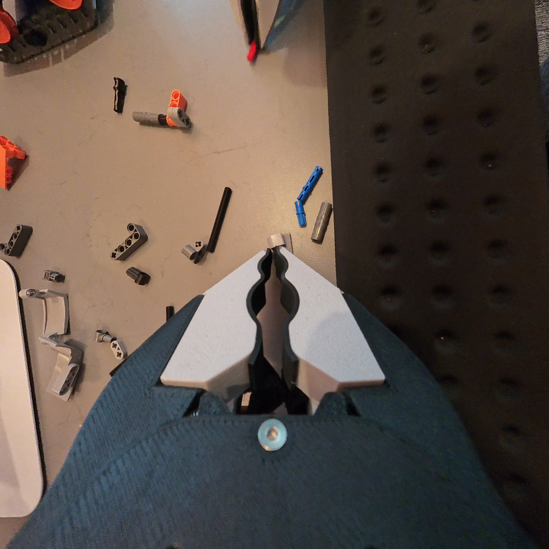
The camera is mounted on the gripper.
**Could you check if the red pin at (x=252, y=52) is closer to the camera than 70 millimeters? Return a boolean.**
false

**Need to know if the grey sleeve at (x=321, y=221) is further from the camera than the white tray at (x=15, y=401). Return a boolean.**
false

**At what distance from the camera does the tan table at (x=178, y=166) appear?**
Around 174 millimeters.

**What's the distance to the dark dimpled mat at (x=439, y=208) from the camera position?**
It's about 115 millimeters away.

**depth of the surface at (x=352, y=26)**
128 millimeters.

